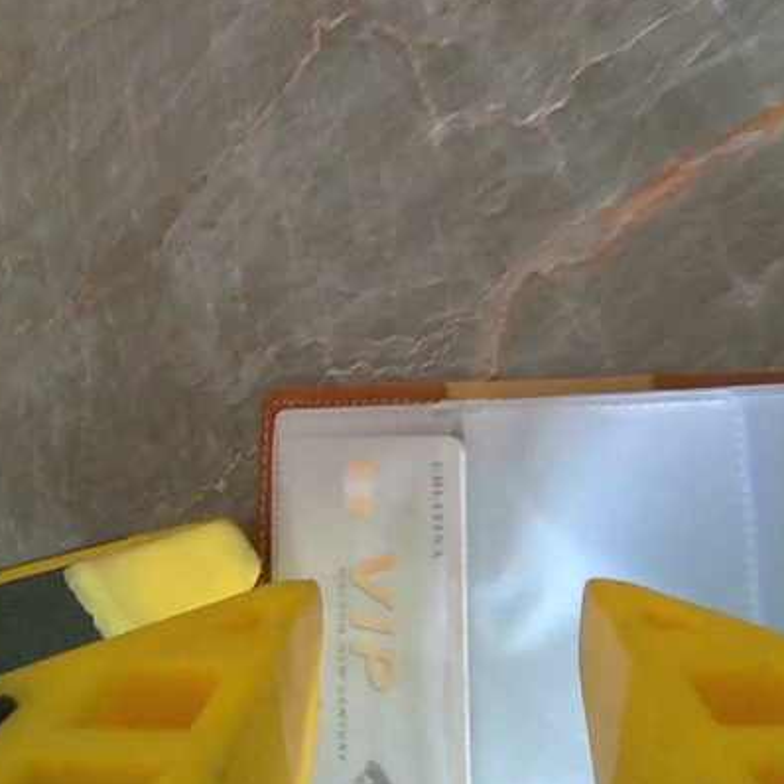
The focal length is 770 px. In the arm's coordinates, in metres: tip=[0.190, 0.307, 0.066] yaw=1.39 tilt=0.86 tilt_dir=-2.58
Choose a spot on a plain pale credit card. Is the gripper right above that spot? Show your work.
Plain pale credit card: pixel (371, 507)
Spot straight below the gripper: (615, 570)
Offset right in the picture ≈ -0.054 m
Offset up in the picture ≈ 0.007 m
Picture right, in the arm's axes = (cos(yaw), sin(yaw)) = (cos(1.39), sin(1.39)) = (0.180, 0.984)
Picture up, in the arm's axes = (-sin(yaw), cos(yaw)) = (-0.984, 0.180)
Move = offset right * picture right + offset up * picture up = -0.054 * (0.180, 0.984) + 0.007 * (-0.984, 0.180) = (-0.017, -0.052) m
Goal = tip + move = (0.190, 0.307) + (-0.017, -0.052) = (0.173, 0.255) m
Distance to move = sqrt((-0.017)^2 + (-0.052)^2) = 0.055 m
Lined up (within 0.02 m)? 0.055 >= 0.02, so no
